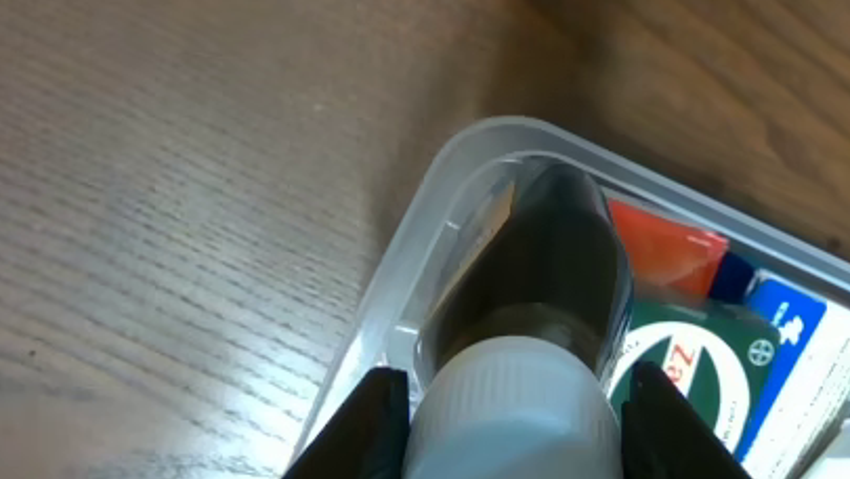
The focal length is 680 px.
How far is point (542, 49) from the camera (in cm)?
23.9
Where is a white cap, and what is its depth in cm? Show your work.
Position in the image: (513, 467)
Opposite edges: (410, 436), (618, 436)
Apparent span = 618 - 410 = 208 px
True span ~ 2.3 cm
Distance from the camera = focal length * true span / apparent span = 680 * 2.3 / 208 = 7.5 cm
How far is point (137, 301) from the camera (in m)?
0.235
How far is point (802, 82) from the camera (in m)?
0.253
